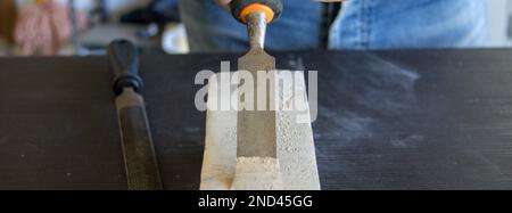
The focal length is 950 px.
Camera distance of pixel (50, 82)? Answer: About 121.5 centimeters from the camera.
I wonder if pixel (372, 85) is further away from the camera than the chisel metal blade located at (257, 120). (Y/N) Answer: Y
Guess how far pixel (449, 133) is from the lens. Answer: About 108.0 centimeters from the camera.
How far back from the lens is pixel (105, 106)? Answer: The camera is 115.4 centimeters from pixel (105, 106).
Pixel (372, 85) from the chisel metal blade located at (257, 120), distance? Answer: Straight line: 29.4 centimeters.
